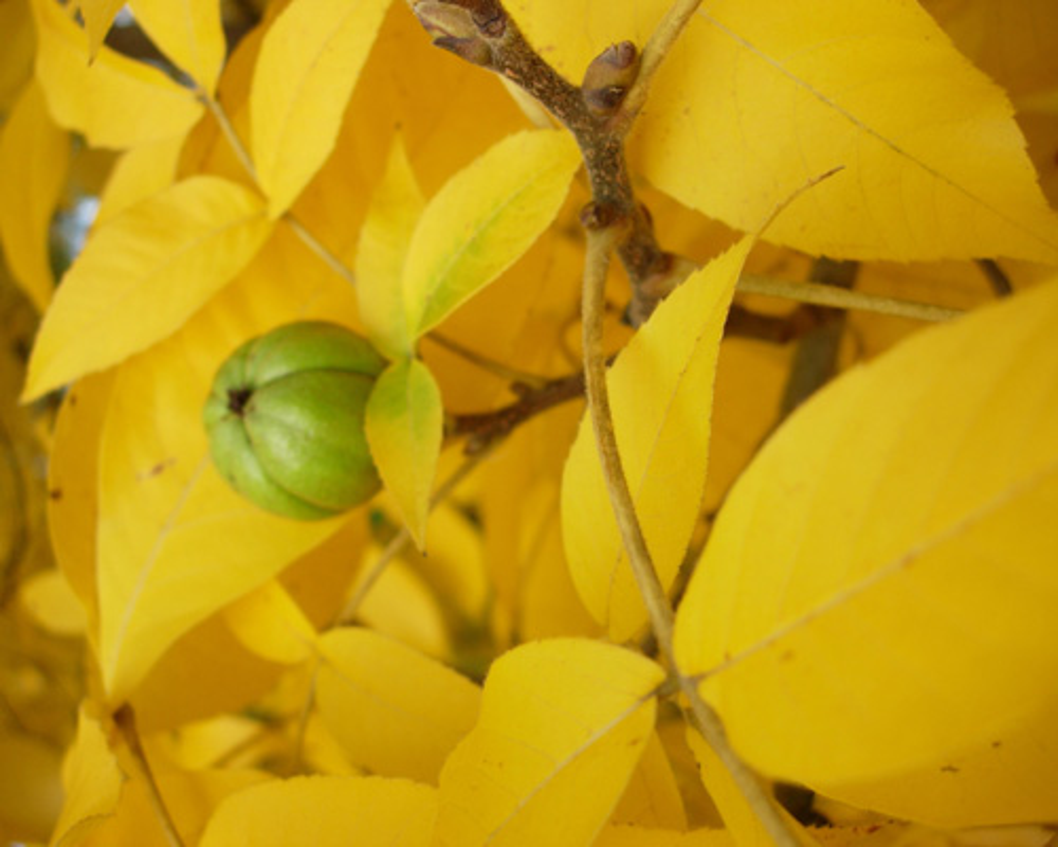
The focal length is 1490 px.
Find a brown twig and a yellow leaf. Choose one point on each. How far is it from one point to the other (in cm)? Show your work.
Brown twig: at (515, 411), depth ~ 25.6 cm
Yellow leaf: at (178, 479), depth ~ 25.4 cm
Gap across the image ~ 5.9 cm
Depth gap = 25.6 - 25.4 = 0.2 cm
Distance = sqrt(gap across the image**2 + depth gap**2) = sqrt(5.9**2 + 0.2**2) = 5.9 cm
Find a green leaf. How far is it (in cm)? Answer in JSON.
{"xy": [388, 255], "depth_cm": 23.2}
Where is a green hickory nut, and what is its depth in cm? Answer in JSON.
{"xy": [297, 420], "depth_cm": 23.4}
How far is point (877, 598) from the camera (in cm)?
15.5
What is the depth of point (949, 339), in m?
0.149
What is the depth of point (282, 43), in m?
0.220
